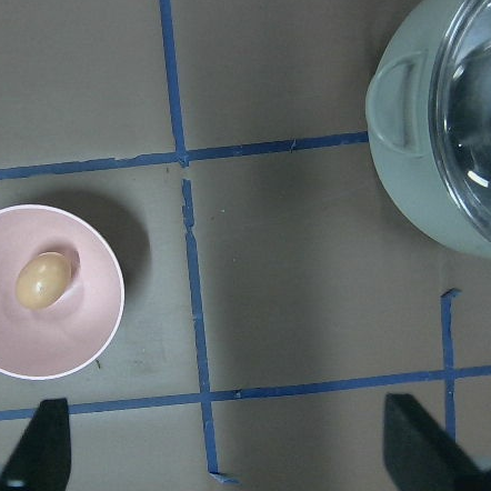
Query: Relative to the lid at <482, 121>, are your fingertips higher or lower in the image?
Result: lower
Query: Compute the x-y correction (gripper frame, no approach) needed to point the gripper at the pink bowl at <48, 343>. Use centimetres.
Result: left by 13.7 cm; down by 8.3 cm
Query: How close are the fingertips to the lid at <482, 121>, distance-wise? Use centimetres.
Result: 39.6 cm
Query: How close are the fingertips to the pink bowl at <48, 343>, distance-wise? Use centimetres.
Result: 33.9 cm
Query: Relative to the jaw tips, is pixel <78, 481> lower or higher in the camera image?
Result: lower
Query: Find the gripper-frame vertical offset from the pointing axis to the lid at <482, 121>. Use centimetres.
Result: up by 11.4 cm
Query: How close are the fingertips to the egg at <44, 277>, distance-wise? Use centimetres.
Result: 32.9 cm
